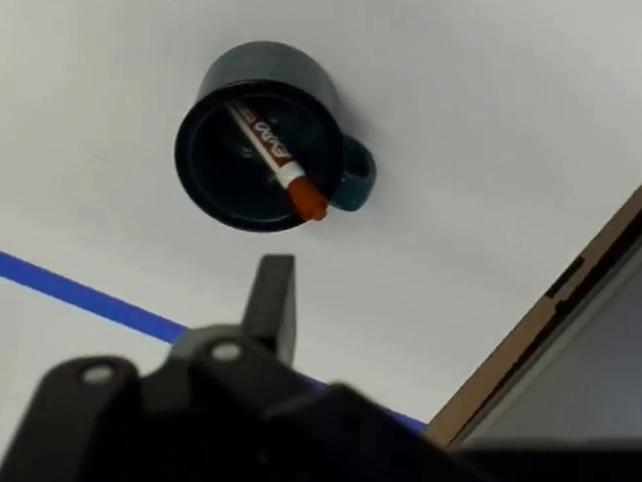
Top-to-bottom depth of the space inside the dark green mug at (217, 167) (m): 0.08 meters
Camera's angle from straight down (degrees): 33°
